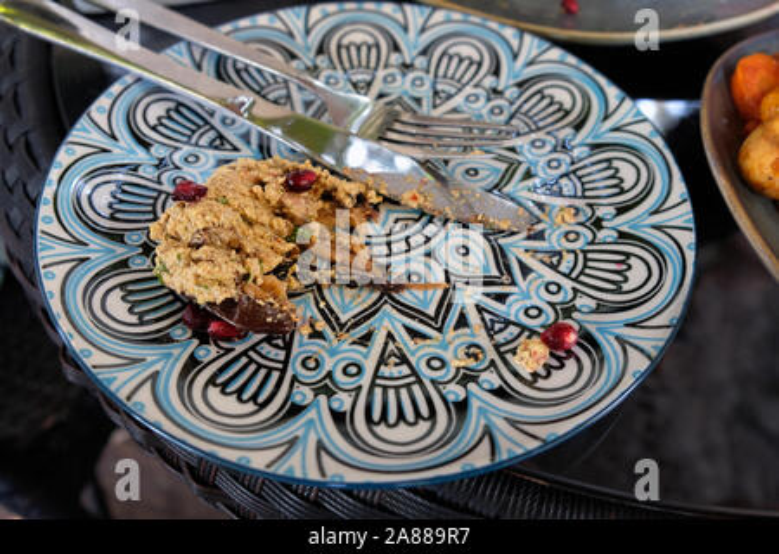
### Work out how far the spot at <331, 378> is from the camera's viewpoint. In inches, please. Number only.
15.8

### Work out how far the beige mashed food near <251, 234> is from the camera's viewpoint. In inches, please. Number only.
16.8

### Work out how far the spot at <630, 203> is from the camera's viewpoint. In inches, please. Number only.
17.9

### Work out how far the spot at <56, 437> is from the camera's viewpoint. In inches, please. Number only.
21.5

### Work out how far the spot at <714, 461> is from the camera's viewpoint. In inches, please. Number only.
16.4

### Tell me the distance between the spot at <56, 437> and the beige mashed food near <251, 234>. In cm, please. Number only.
18.8

